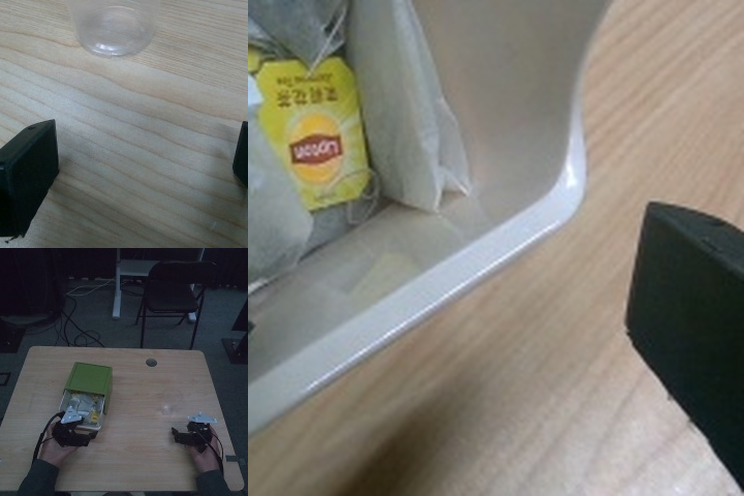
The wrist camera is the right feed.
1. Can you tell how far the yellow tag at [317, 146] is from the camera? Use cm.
The yellow tag at [317, 146] has a depth from the camera of 12.2 cm.
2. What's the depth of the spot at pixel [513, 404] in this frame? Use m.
The z-distance from the camera to the spot at pixel [513, 404] is 0.148 m.
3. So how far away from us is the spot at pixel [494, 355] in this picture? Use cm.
From where the picture was taken, the spot at pixel [494, 355] is about 15.3 cm away.
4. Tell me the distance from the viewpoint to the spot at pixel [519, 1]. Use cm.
The distance between the lens and the spot at pixel [519, 1] is 10.9 cm.
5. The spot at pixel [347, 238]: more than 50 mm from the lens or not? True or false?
True
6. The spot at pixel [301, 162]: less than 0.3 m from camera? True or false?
True
